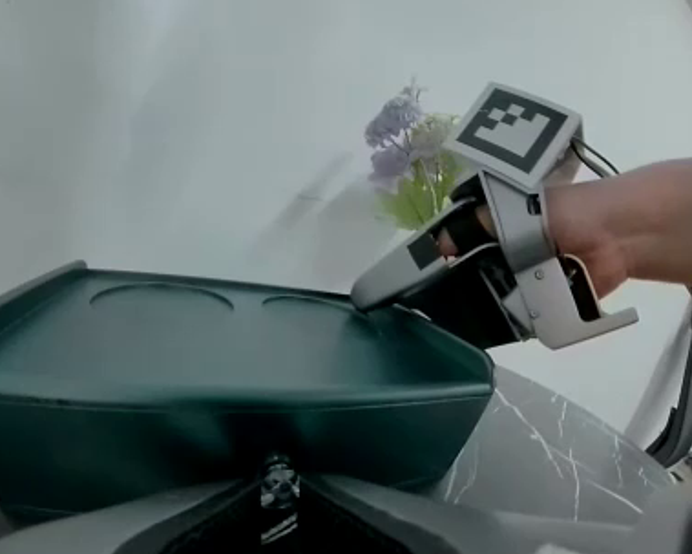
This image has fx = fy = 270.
Point x=262, y=249 — depth? In inches, please.
16.0 in
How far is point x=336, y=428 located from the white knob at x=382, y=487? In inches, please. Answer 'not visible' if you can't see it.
not visible
Where in the image do you see any box, and how far from the camera (in inches)? Answer 'not visible' if you can't see it.
x=198, y=339, 4.5 in
How far is point x=426, y=260 away from point x=287, y=386? In inches, please.
5.2 in
